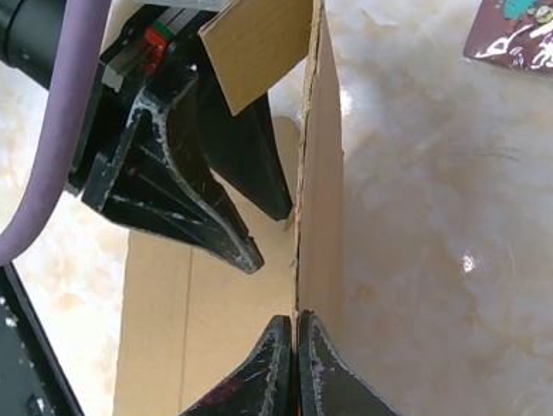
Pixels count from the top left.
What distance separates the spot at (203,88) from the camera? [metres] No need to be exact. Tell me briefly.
Maybe 0.25 meters.
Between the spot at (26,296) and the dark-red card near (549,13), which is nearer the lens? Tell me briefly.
The dark-red card near (549,13).
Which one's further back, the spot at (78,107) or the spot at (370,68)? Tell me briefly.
The spot at (370,68) is further.
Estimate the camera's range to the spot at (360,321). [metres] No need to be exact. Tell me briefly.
The spot at (360,321) sits about 0.31 meters away.
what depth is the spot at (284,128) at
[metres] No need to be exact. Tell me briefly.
Maybe 0.35 meters.
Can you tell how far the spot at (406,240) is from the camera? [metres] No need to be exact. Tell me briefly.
It's roughly 0.31 meters from the lens.
